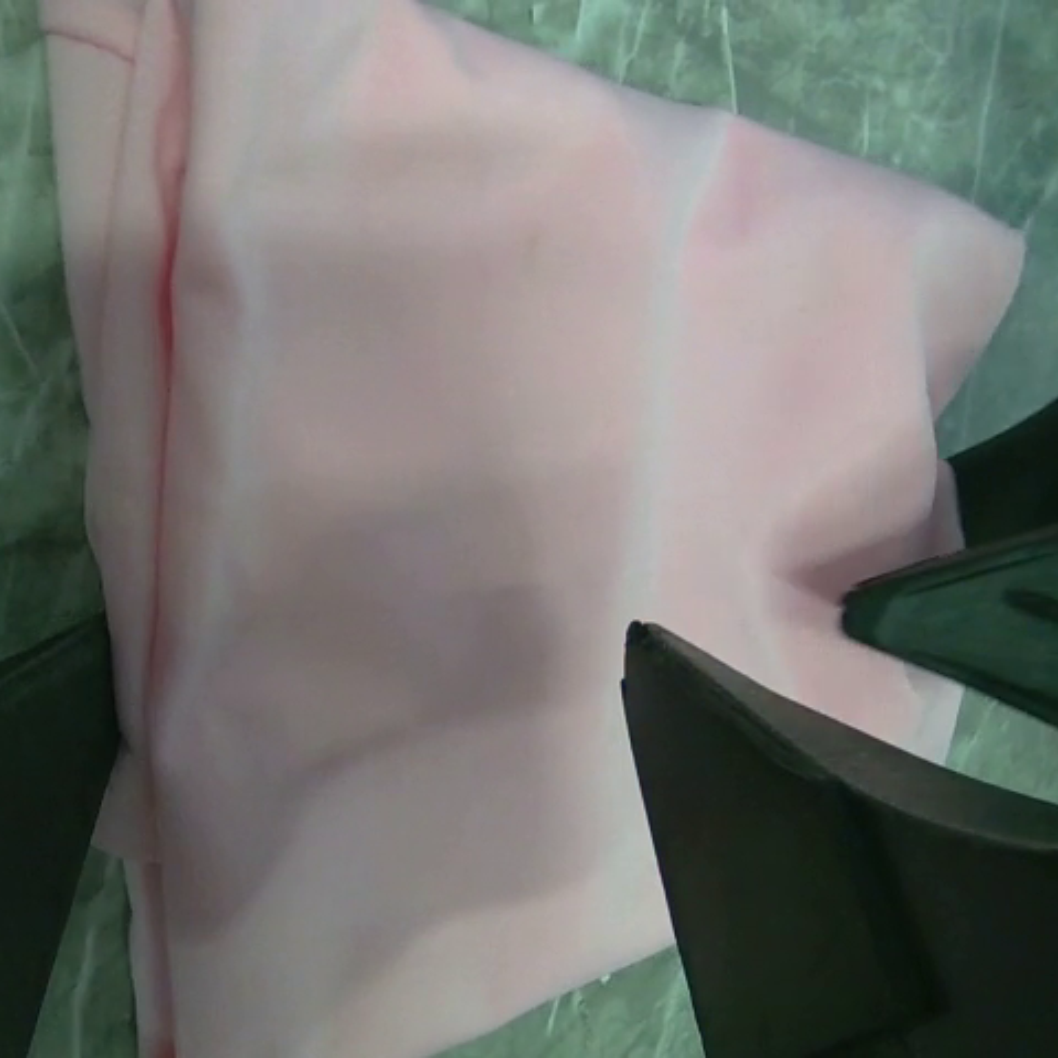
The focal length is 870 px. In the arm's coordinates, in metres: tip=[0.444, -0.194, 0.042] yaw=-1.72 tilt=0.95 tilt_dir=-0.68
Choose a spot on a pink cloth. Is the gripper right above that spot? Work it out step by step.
Pink cloth: at (490, 353)
Where the gripper would land: (337, 625)
Gap right in the image ≈ 0.034 m
Gap up in the image ≈ 0.052 m
Image right, in the arm's axes = (cos(yaw), sin(yaw)) = (cos(-1.72), sin(-1.72)) = (-0.149, -0.989)
Image up, in the arm's axes = (-sin(yaw), cos(yaw)) = (0.989, -0.149)
Move = gap right * image right + gap up * image up = 0.034 * (-0.149, -0.989) + 0.052 * (0.989, -0.149) = (0.046, -0.041) m
Goal = tip + move = (0.444, -0.194) + (0.046, -0.041) = (0.490, -0.235) m
Distance to move = sqrt(0.046^2 + (-0.041)^2) = 0.062 m
Lined up (within 0.02 m)? 0.062 >= 0.02, so no
